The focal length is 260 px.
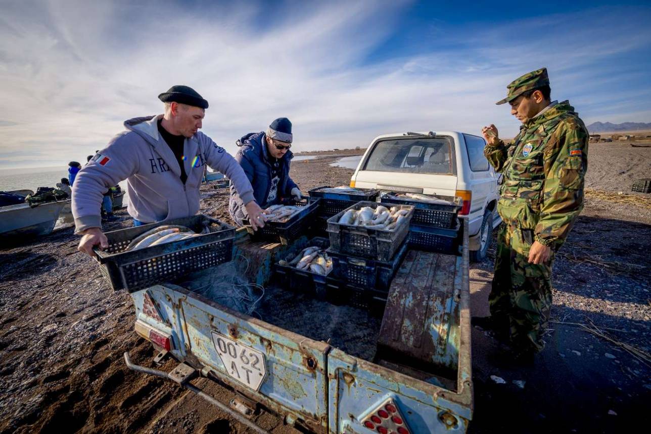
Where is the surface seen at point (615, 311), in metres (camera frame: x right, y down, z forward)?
(3.79, 1.23, 3.40)

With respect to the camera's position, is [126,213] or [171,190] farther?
[126,213]

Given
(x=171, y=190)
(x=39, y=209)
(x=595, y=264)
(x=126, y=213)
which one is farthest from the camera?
(x=126, y=213)

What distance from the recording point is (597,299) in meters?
3.65

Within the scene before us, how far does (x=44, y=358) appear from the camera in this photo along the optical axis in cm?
279

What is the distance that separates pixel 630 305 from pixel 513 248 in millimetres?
2499

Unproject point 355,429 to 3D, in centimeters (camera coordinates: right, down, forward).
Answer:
(15, 105, 128)

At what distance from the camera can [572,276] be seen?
4258 mm

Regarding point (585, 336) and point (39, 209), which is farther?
point (39, 209)

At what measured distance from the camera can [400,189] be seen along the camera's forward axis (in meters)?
4.36

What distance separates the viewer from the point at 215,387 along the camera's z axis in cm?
234

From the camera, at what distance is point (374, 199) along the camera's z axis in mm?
3820

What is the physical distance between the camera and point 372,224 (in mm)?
2426

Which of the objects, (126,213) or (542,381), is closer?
(542,381)

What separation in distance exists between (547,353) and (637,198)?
35.9ft

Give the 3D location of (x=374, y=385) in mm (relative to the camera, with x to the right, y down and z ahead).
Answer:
(217, 750, 1158)

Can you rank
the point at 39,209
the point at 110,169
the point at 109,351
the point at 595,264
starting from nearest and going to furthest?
the point at 110,169
the point at 109,351
the point at 595,264
the point at 39,209

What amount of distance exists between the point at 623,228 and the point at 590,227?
656 mm

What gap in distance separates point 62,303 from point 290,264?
379 centimetres

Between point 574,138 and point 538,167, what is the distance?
0.34 m

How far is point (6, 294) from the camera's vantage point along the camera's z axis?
424cm

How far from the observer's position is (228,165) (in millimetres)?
2688

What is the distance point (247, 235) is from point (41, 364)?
2477 mm
